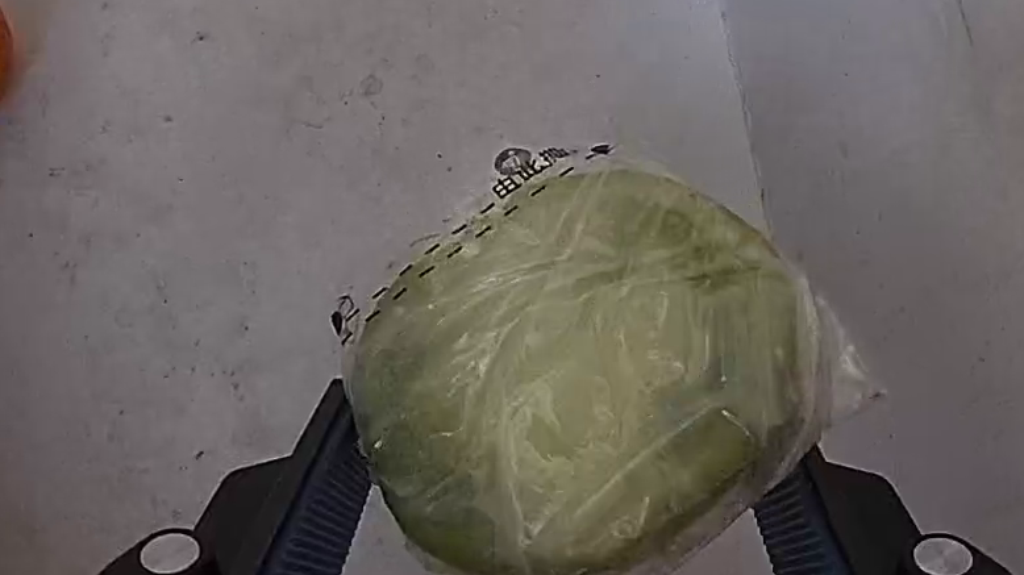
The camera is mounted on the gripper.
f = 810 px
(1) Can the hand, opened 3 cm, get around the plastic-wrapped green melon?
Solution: no
